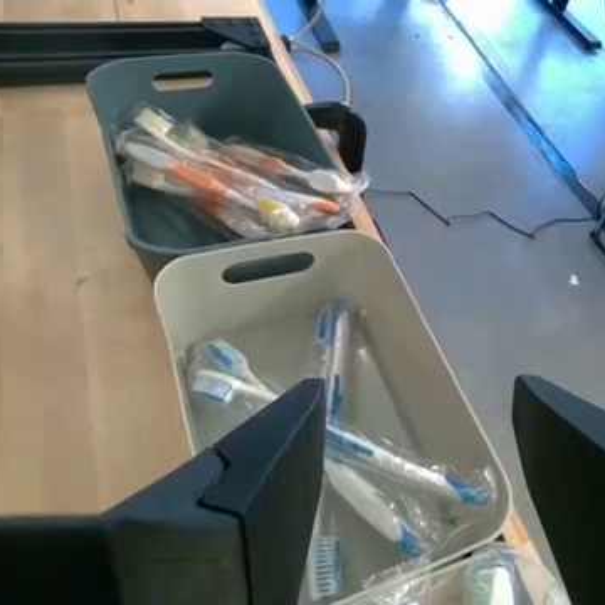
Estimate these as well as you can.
Question: I'm aiming for the grey bin at pixel (x=148, y=84): left or right from here? Return JSON.
Answer: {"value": "left"}

Question: How far forward of the tool tip is the grey bin at pixel (x=148, y=84), along the tool axis in millimeters? Return JSON.
Answer: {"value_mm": 358}

Question: Distance, please: fingertips to the white bin at pixel (x=400, y=320). Use millimeters. Return JSON.
Answer: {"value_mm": 221}

Question: Robot, how far up or down in your own frame do you need to shift to line up with the grey bin at pixel (x=148, y=84) in millimeters? Return JSON. Count up as positive.
Answer: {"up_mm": 67}

